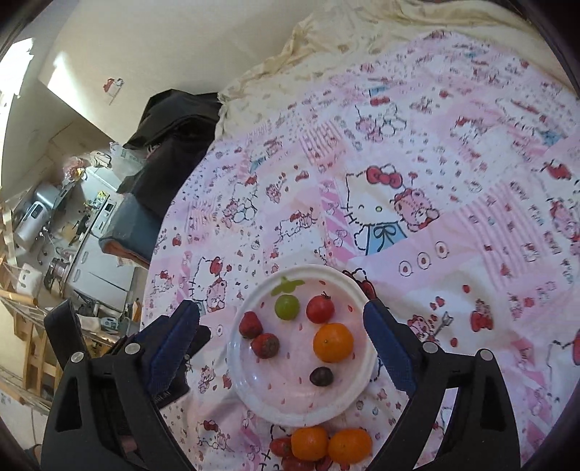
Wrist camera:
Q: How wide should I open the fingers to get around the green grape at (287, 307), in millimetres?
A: About 32 millimetres across.
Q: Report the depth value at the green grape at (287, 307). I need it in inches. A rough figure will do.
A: Close to 11 inches.
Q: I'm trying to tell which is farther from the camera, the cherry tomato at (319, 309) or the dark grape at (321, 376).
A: The cherry tomato.
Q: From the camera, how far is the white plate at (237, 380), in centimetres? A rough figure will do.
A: That's 25 centimetres.
